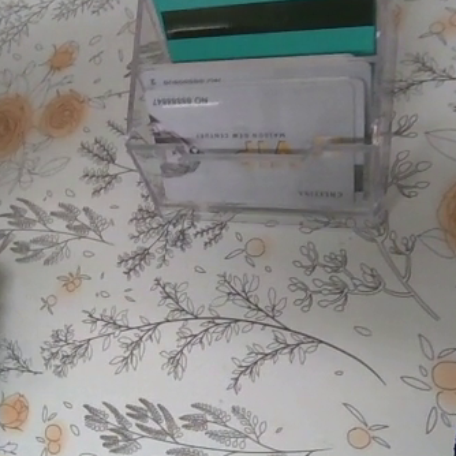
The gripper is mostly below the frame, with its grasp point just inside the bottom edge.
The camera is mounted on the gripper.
Move the end effector until it points at the credit cards at column 262, row 17 — how far in each direction, sideways and vertical?
Answer: Right by 0.028m; up by 0.060m.
How far past the fingertips, in the pointing direction, is the credit cards at column 262, row 17?
Answer: 0.155m.
